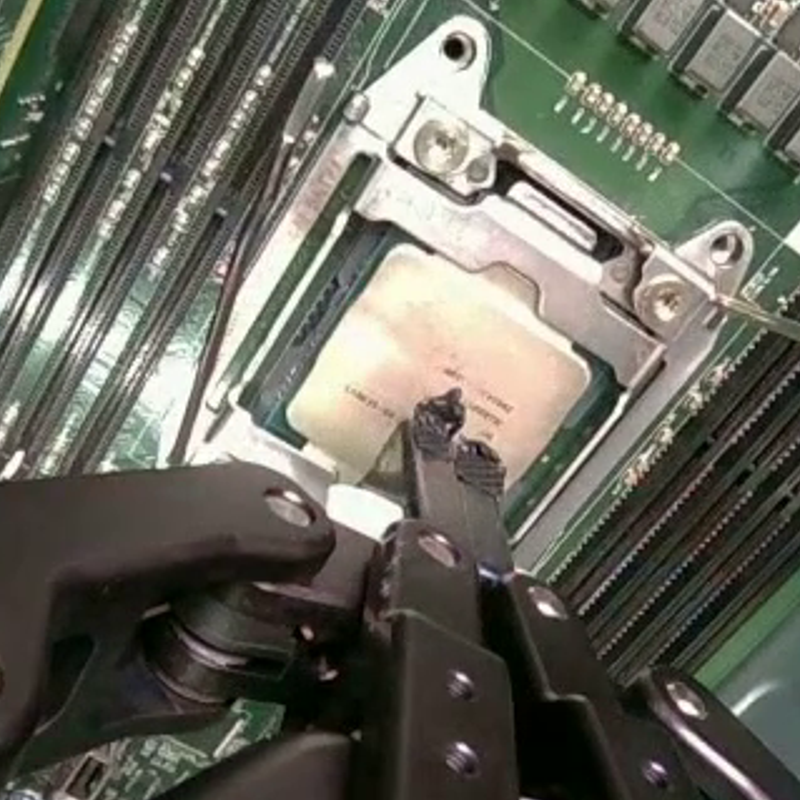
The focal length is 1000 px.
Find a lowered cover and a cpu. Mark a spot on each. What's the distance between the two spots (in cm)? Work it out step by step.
Lowered cover: pixel (530, 179), depth ≈ 16.1 cm
Cpu: pixel (405, 344), depth ≈ 16.9 cm
Difference across the image ≈ 3.2 cm
Depth difference = 16.9 - 16.1 = 0.8 cm
Total distance = √(difference across the image² + depth difference²) = √(3.2² + 0.8²) = 3.3 cm
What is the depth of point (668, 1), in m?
0.144
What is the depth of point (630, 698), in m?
0.121
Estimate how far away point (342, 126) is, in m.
0.158
